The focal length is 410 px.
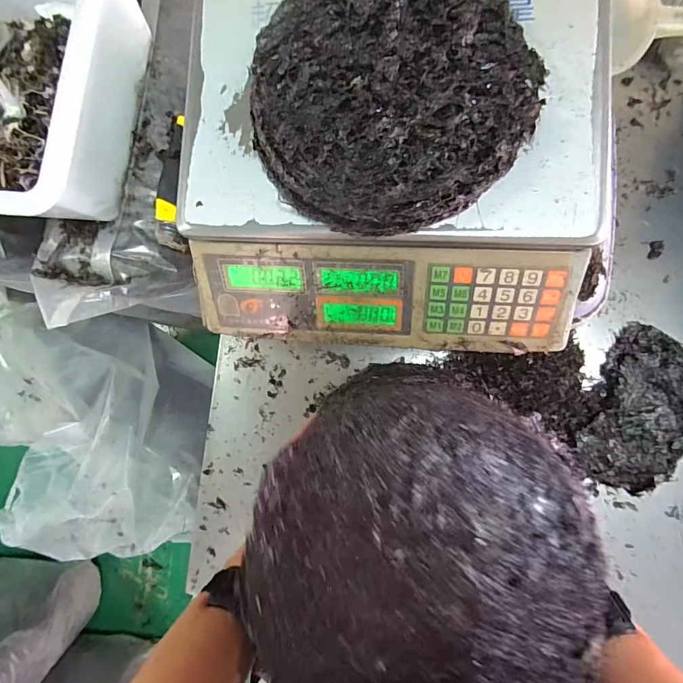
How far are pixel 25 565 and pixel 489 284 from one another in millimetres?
1454

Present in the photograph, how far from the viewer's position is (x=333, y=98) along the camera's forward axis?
28.7 cm

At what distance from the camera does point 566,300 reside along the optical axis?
332mm

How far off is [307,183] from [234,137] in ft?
0.290

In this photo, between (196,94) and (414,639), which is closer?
(414,639)

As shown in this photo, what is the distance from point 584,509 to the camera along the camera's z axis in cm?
22.2

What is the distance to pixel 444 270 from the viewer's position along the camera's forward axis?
33.0 cm

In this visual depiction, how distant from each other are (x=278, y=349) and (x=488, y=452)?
388 millimetres

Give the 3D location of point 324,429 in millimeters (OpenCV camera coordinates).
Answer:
(-10, 55, 263)

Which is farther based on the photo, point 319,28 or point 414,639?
point 319,28

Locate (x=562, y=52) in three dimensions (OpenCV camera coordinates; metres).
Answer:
(0.162, -0.212, 0.287)

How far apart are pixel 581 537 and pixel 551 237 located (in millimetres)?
192

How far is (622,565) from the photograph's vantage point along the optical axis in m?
0.518

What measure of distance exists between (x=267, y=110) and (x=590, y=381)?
19.48 inches

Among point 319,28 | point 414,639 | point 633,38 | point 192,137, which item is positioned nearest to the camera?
point 414,639

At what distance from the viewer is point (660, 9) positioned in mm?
471

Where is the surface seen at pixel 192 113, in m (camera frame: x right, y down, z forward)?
(-0.122, -0.188, 0.333)

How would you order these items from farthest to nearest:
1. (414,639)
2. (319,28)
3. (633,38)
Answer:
(633,38) → (319,28) → (414,639)

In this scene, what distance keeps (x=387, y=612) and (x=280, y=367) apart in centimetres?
37.4

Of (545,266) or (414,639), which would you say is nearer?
(414,639)

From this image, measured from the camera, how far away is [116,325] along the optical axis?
0.925m

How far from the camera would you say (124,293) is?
1.417 ft

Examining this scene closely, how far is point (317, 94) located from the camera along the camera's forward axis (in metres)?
0.292
